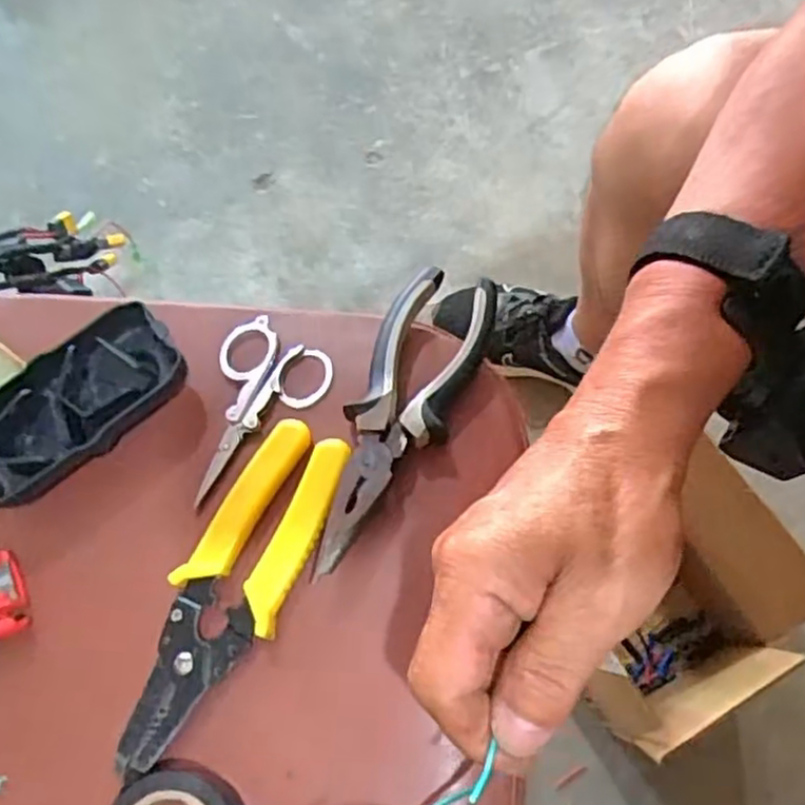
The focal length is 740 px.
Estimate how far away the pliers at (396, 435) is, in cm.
33.5
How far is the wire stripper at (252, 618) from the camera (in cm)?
32.1
